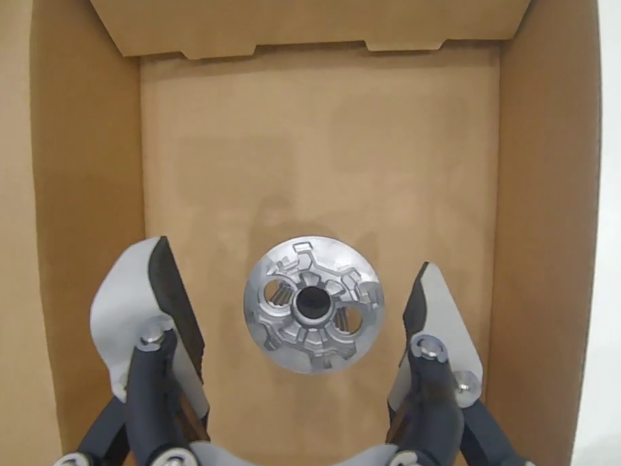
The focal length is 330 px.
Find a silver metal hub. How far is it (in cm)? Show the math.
Pixel: (313, 304)
Endpoints: (313, 236), (313, 373)
Span in pixels = 373 − 236 = 137 px
Real span ≈ 5.8 cm
Distance from the camera = focal length × real span / span in pixels = 330 × 5.8 / 137 = 14.0 cm
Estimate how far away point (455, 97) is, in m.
0.162
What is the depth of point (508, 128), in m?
0.159
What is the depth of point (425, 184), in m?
0.170
